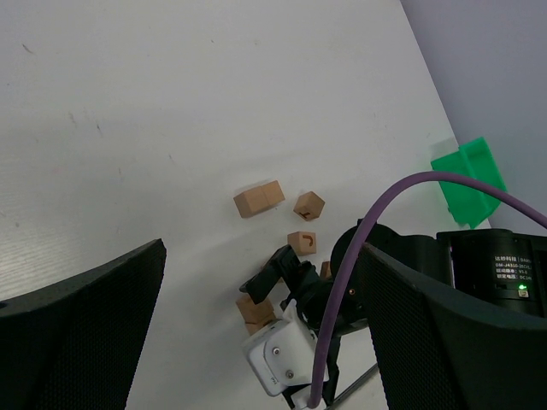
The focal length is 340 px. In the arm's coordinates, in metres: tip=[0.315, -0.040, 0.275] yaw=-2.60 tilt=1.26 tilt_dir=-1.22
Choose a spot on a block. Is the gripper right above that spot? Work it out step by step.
Block: at (308, 208)
Where the gripper would land: (143, 287)
Offset right in the image ≈ 0.211 m
Offset up in the image ≈ 0.123 m
Image right, in the arm's axes = (cos(yaw), sin(yaw)) = (cos(-2.60), sin(-2.60)) = (-0.857, -0.516)
Image up, in the arm's axes = (-sin(yaw), cos(yaw)) = (0.516, -0.857)
Move = offset right * image right + offset up * image up = 0.211 * (-0.857, -0.516) + 0.123 * (0.516, -0.857) = (-0.117, -0.214) m
Target = tip + move = (0.315, -0.040) + (-0.117, -0.214) = (0.198, -0.254) m
Length of the move = sqrt((-0.117)^2 + (-0.214)^2) = 0.244 m
Lined up (within 0.02 m)? 0.244 >= 0.02, so no
